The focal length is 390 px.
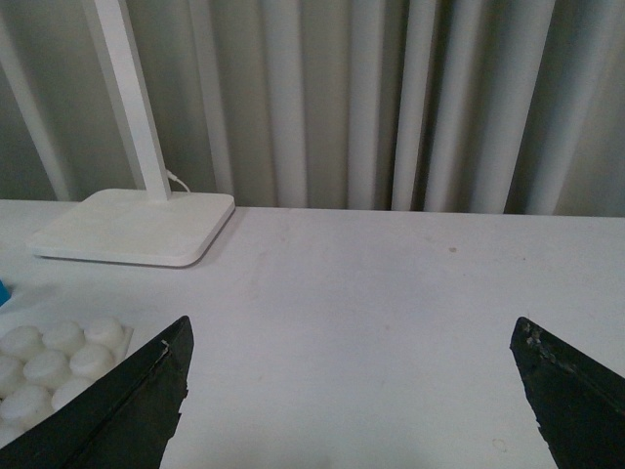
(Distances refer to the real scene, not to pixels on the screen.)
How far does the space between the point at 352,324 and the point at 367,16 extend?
34.9 cm

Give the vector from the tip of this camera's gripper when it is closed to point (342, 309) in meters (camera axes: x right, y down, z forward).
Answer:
(0.020, 0.043, 0.265)

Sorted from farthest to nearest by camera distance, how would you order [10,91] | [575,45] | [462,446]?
[10,91], [575,45], [462,446]

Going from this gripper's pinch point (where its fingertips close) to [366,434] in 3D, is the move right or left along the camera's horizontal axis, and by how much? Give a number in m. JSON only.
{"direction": "right", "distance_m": 0.028}

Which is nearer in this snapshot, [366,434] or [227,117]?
[366,434]

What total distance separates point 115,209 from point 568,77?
58.3 cm

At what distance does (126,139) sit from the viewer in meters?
0.561

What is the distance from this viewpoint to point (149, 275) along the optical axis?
415 mm

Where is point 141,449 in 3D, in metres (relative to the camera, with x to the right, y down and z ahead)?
(-0.034, 0.042, 0.076)

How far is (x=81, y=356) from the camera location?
283mm

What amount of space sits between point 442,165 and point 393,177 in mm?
79

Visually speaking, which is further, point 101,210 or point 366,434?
point 101,210

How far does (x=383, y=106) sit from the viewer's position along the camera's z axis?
0.509 meters

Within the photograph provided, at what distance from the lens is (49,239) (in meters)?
0.445

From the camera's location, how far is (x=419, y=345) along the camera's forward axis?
1.064 feet

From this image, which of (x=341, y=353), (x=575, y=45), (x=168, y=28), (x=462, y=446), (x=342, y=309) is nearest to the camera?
(x=462, y=446)

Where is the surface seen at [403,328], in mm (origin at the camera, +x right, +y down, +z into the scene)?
(80, 79, 342)

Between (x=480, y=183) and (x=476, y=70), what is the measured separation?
148mm

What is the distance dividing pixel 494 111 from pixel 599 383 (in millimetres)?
487

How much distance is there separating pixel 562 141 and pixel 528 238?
0.135 meters

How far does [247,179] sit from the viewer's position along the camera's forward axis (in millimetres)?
591

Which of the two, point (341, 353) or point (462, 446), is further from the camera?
point (341, 353)

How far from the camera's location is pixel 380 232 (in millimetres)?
486

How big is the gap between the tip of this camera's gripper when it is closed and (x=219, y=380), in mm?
229

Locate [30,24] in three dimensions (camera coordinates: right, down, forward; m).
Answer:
(-0.367, -0.279, 0.502)

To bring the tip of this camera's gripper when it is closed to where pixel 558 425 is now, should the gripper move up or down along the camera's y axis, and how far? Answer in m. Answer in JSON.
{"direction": "down", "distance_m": 0.018}

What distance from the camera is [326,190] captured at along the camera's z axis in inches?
23.43
